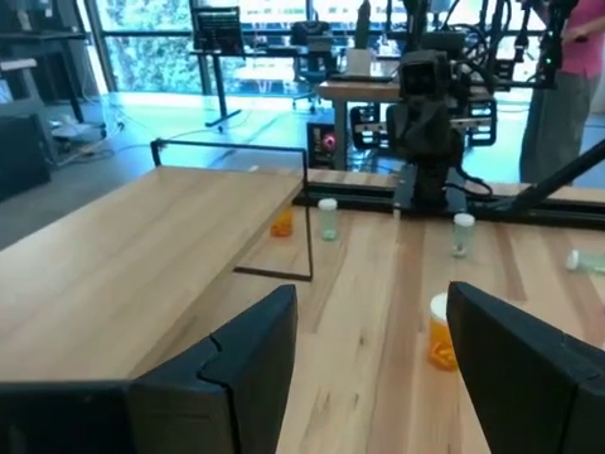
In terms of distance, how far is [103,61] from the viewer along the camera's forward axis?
15.160 ft

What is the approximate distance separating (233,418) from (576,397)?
5.0cm

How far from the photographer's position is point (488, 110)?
486 mm

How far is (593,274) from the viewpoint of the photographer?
0.526m

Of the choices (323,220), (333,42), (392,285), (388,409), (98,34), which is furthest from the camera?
(98,34)

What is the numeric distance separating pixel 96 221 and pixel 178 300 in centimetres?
17.0

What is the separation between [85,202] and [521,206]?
2.911m

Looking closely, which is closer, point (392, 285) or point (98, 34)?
point (392, 285)

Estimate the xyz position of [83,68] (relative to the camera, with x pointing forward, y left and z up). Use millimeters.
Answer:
(4104, 2102, 1528)

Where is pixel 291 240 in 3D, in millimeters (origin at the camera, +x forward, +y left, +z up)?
(649, 15, -21)

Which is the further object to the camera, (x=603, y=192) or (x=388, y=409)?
(x=603, y=192)

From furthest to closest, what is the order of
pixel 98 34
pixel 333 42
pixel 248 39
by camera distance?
pixel 98 34, pixel 248 39, pixel 333 42

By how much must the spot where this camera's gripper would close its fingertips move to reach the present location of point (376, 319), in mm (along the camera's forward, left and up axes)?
(366, -69, -89)

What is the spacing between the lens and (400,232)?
25.68 inches

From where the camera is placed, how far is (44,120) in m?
3.365

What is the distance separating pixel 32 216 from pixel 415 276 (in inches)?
115.14

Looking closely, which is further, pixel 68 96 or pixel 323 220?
pixel 68 96

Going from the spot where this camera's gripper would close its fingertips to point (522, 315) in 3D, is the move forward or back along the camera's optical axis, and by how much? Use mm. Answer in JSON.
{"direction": "back", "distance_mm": 28}

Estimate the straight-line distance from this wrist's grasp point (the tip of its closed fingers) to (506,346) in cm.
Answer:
4.0

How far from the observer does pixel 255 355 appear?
69 mm

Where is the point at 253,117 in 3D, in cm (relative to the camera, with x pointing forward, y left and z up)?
(438.3, 50.2, 115.3)

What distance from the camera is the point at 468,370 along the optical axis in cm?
9.0

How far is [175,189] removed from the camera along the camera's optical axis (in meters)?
0.469

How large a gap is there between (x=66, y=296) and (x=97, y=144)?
4030 mm

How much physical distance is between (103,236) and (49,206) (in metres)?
2.942

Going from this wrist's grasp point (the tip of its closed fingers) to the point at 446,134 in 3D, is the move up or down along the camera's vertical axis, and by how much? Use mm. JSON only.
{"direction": "up", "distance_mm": 132}

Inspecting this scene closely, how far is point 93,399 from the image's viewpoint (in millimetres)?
37
